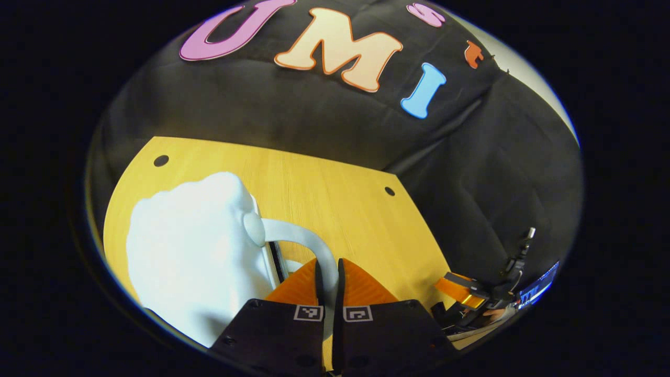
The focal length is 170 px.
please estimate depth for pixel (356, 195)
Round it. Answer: 21 in
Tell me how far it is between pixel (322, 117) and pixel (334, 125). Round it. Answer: 2 in
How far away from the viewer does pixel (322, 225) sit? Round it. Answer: 16 in
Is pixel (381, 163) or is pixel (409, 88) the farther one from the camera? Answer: Pixel (381, 163)
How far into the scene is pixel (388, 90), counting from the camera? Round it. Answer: 17 in
